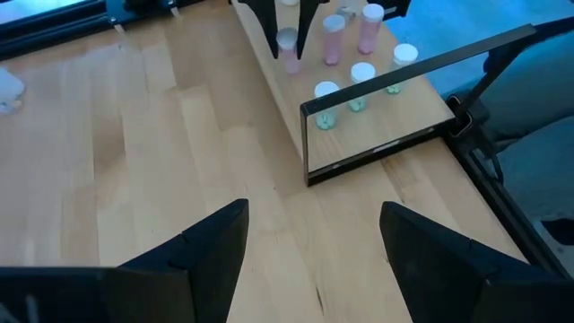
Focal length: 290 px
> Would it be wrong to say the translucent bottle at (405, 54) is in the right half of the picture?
no
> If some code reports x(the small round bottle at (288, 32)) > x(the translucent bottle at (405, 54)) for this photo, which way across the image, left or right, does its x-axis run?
left
